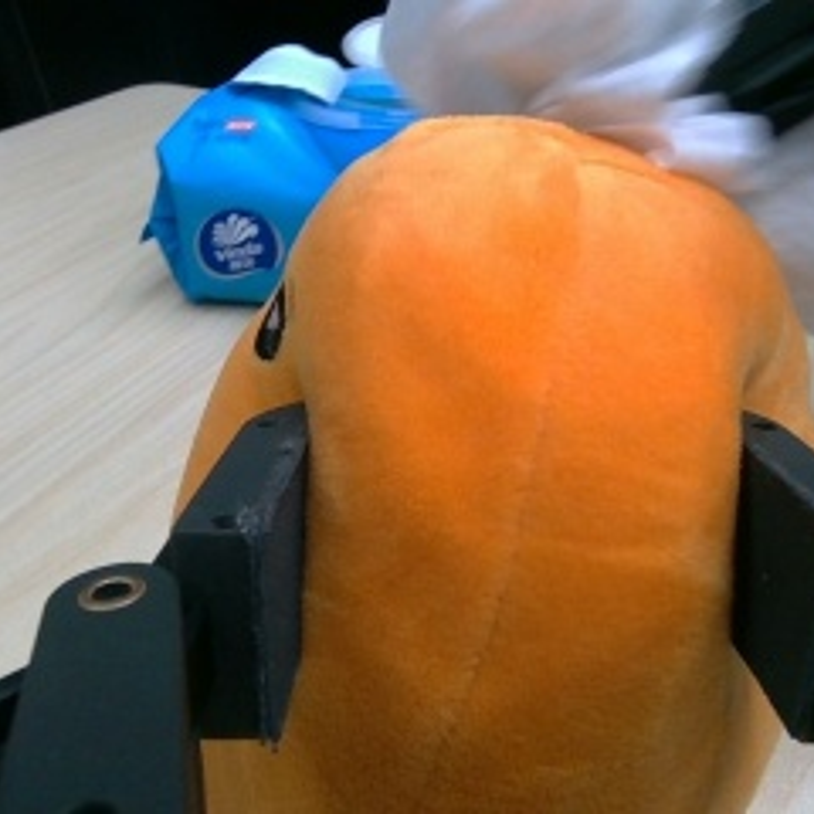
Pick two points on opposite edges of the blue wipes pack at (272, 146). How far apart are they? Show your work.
True size ≈ 11.2 cm
Opposite edges: (171, 270), (337, 68)
Apparent size = √((337 − 171)² + (270 − 68)²) = 261 px
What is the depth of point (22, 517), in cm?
22.4
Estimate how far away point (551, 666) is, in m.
0.08
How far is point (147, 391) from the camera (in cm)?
27.2
